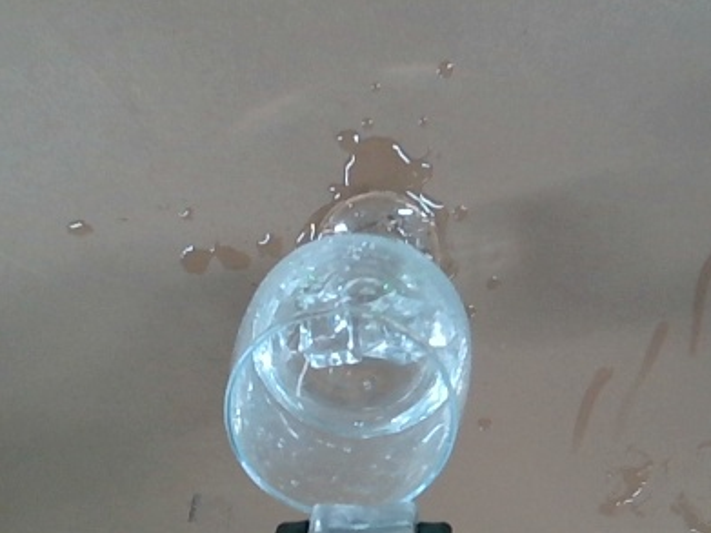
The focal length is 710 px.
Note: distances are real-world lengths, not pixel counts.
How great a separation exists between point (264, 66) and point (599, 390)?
25.0 centimetres

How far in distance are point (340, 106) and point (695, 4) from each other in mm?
179

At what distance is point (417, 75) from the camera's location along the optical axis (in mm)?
355

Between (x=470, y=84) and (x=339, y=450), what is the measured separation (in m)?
0.198

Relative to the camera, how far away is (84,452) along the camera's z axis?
426 millimetres

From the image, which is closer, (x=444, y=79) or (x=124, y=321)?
(x=444, y=79)

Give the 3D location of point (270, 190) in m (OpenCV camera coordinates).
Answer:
(-0.044, -0.040, 0.376)

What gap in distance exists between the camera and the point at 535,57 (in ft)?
1.137

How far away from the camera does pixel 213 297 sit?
393 millimetres

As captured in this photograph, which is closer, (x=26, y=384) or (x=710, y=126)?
(x=710, y=126)

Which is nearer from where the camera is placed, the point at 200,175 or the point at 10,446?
the point at 200,175

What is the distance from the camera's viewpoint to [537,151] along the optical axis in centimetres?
35.8

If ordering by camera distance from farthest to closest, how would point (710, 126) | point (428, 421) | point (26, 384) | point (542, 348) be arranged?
point (26, 384) > point (542, 348) > point (710, 126) > point (428, 421)

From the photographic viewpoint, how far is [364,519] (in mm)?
152

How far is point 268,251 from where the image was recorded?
15.12 inches

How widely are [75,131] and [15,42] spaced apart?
0.050 metres

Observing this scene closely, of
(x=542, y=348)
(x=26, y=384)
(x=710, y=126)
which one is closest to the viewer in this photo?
(x=710, y=126)

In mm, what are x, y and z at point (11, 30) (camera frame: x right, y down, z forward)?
(-171, -117, 369)

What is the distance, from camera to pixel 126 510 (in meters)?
0.433

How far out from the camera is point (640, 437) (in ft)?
1.279

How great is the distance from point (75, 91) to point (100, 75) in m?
0.016

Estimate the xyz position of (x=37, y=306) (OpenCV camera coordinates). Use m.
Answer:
(-0.177, 0.023, 0.405)

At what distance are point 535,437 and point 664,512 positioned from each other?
0.094 m
